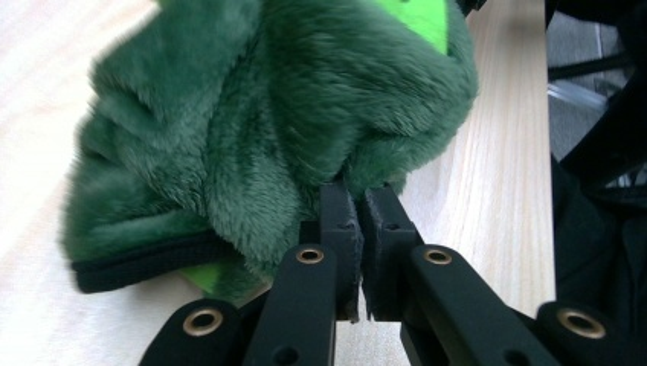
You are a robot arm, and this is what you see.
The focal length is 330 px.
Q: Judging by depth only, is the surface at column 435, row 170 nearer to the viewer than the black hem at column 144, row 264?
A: No.
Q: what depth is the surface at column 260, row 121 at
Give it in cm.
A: 9.9 cm.
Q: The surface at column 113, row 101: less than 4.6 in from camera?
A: Yes.
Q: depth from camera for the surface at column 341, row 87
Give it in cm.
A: 10.0 cm.
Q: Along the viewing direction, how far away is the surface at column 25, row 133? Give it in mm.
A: 139 mm.
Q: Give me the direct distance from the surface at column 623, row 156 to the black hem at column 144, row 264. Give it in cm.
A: 48.7 cm.
